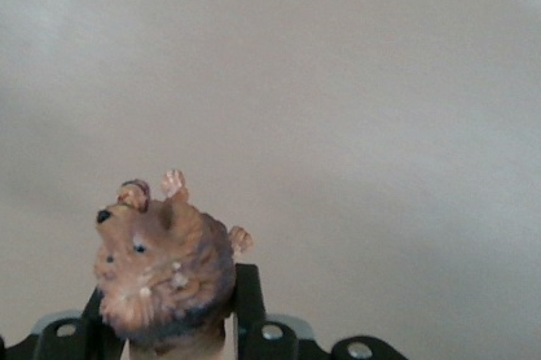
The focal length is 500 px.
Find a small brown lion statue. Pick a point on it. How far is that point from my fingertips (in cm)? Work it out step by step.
Where the fingertips would meet: pixel (180, 313), depth: about 16.4 cm
Small brown lion statue: pixel (163, 270), depth: about 11.2 cm
Forward = object depth - fingertip depth = 11.2 - 16.4 = -5.2 cm
Right of the fingertips: about -0.1 cm
Down from the fingertips: about -2.9 cm
Straight-line distance = sqrt(forward^2 + right^2 + down^2) = sqrt((-5.2)^2 + (-0.1)^2 + (-2.9)^2) = 6.0 cm
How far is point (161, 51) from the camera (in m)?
0.42
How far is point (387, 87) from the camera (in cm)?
41.7
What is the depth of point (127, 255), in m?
0.11
